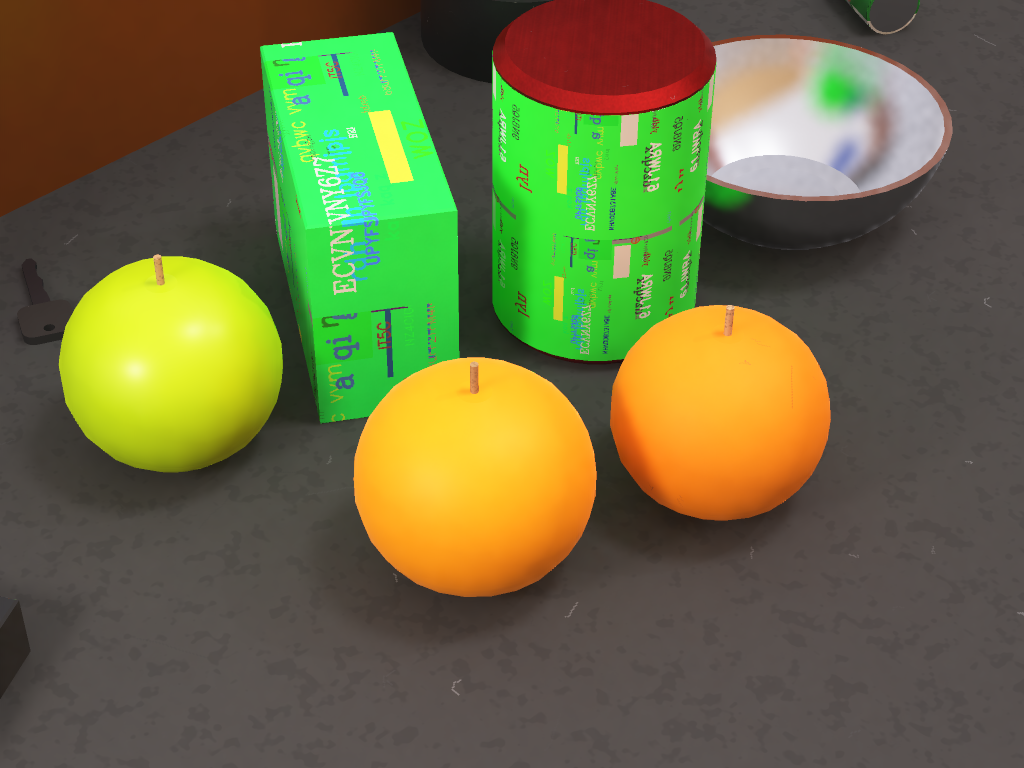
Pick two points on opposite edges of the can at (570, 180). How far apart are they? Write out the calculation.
Physical span: about 7.2 cm
Edges: (492, 180), (705, 182)
Apparent span = sqrt((705 - 492)^2 + (182 - 180)^2) = 213 px
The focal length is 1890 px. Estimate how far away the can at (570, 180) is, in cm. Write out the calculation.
Depth = focal length * physical span / apparent span = 1890 * 7.2 / 213 = 63.9 cm
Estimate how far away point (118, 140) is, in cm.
76.0
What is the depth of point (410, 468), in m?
0.540
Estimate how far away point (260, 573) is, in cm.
58.7
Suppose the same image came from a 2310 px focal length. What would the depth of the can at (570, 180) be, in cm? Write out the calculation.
Depth = focal length * physical span / apparent span = 2310 * 7.2 / 213 = 78.1 cm
